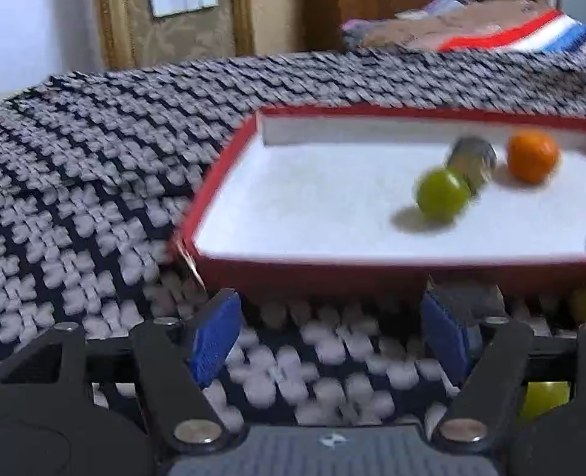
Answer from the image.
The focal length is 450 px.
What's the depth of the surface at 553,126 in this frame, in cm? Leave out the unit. 34.3
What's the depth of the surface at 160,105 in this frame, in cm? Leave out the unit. 52.5
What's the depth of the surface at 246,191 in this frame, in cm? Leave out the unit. 32.8
